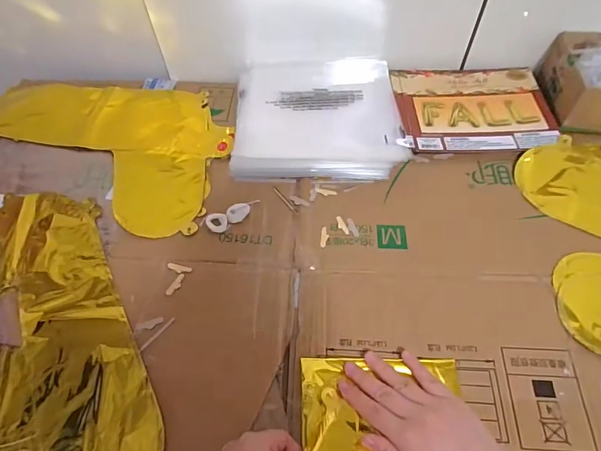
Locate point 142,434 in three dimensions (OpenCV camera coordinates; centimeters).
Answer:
(-14.4, 19.1, 37.1)

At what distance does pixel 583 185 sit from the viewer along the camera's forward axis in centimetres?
53.2

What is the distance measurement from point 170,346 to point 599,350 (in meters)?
0.424

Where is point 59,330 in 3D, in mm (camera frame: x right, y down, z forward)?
(-256, 112, 430)

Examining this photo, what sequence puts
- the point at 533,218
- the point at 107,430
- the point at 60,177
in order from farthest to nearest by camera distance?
the point at 60,177
the point at 533,218
the point at 107,430

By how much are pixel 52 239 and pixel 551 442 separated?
56.4cm

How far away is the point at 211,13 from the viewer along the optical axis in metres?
0.609

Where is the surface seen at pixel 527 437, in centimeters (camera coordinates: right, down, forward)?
(20.3, 19.1, 37.7)

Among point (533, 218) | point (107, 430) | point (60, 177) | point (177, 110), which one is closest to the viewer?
point (107, 430)

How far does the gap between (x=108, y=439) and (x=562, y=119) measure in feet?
2.174

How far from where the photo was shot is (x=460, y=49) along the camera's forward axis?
2.077 feet

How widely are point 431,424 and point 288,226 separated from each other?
25.5cm

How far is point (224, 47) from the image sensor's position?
650 millimetres

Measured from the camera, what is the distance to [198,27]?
0.625m

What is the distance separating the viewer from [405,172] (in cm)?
54.3

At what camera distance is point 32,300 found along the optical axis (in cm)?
44.4

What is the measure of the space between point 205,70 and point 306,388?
1.718 ft

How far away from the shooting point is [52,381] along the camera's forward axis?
15.75 inches

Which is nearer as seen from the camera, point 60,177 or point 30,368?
point 30,368

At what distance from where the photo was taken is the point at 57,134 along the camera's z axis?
1.987ft

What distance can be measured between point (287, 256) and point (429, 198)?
0.192 meters

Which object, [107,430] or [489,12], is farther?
[489,12]

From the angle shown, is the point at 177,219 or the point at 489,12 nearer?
the point at 177,219
